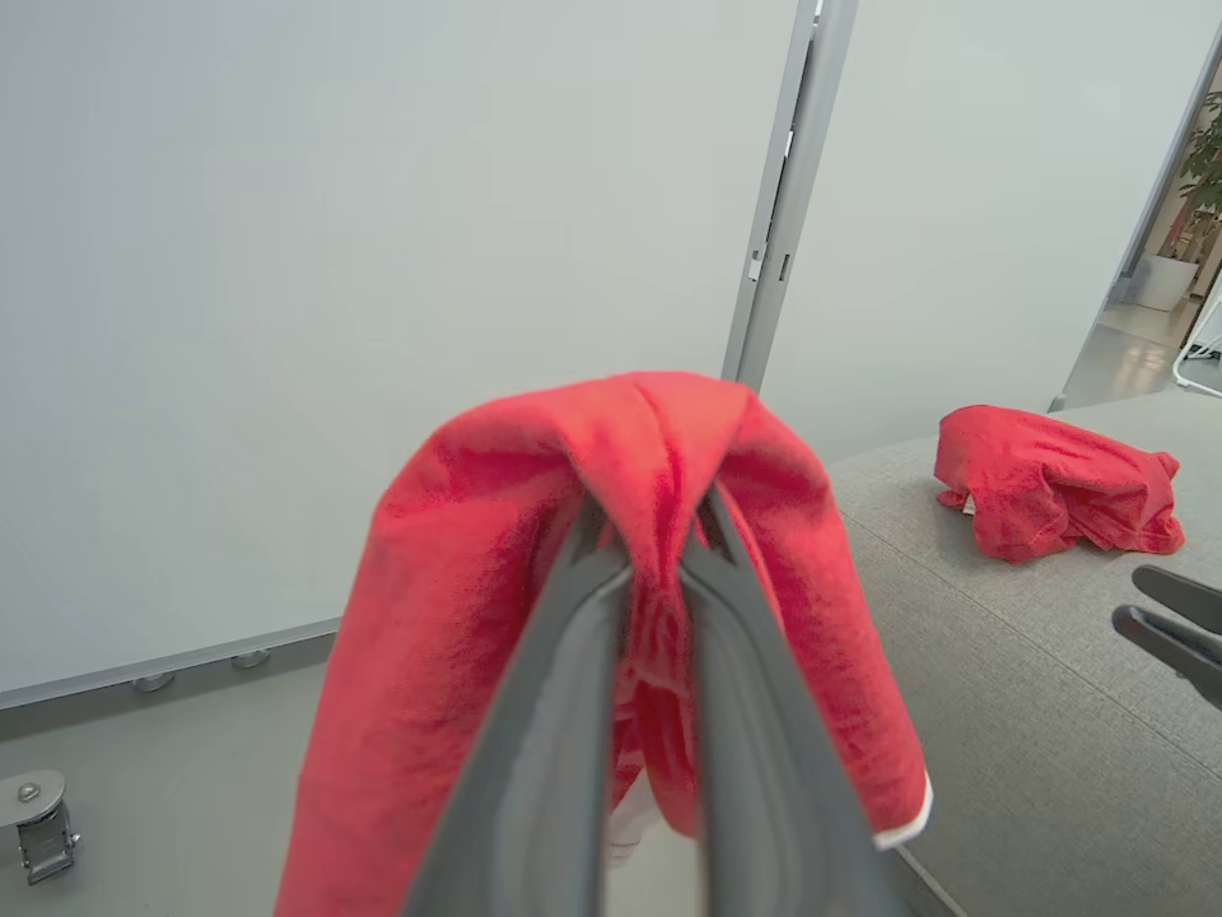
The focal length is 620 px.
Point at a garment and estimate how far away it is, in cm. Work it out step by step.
Pixel: (1059, 485)
Opposite edges: (934, 473), (1173, 511)
Size in the image = √((1173 - 934)² + (511 - 473)²) = 242 px
Actual size ≈ 19.0 cm
Depth = focal length × actual size / size in the image = 620 × 19.0 / 242 = 48.7 cm
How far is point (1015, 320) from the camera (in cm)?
116.9
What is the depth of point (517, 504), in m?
0.099
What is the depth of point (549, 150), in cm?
57.9
